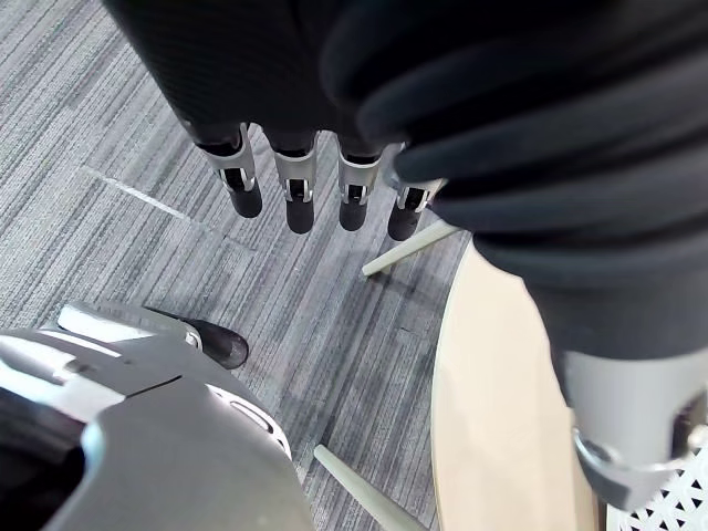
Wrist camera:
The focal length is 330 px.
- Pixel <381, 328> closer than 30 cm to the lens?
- no
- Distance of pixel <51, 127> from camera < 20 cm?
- no
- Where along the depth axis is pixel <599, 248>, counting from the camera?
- Somewhere near 5.4 cm.
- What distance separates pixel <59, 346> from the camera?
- Approximately 13.2 cm.
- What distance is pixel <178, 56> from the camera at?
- Roughly 6.5 cm.
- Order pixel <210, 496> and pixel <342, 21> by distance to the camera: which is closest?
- That would be pixel <342, 21>.
